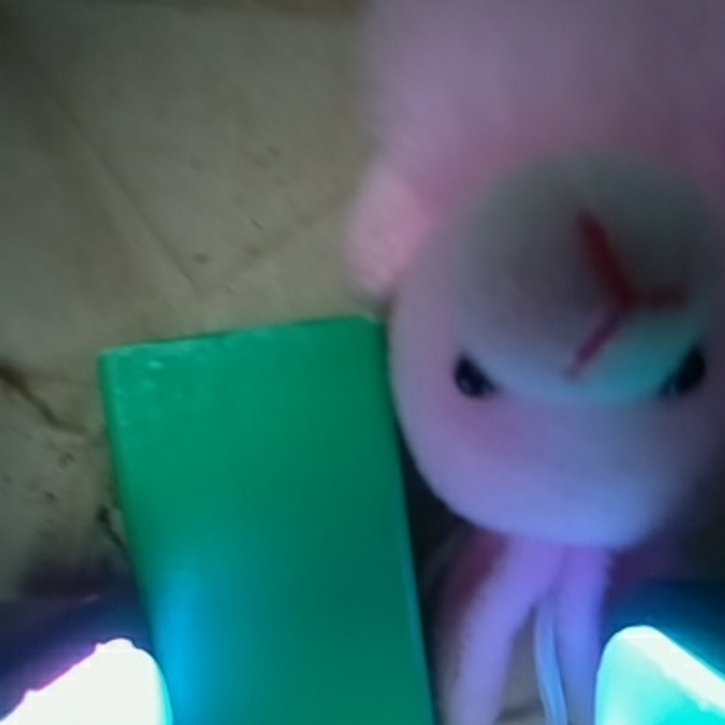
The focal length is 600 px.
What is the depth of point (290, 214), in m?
0.08
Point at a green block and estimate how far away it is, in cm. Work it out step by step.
Location: (270, 564)
Endpoints: (149, 616), (415, 579)
Size in the image = sqrt((415 - 149)^2 + (616 - 579)^2) = 269 px
Actual size ≈ 3.3 cm
Distance from the camera = focal length * actual size / size in the image = 600 * 3.3 / 269 = 7.4 cm
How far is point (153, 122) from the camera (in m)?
0.08
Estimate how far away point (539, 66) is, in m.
0.07
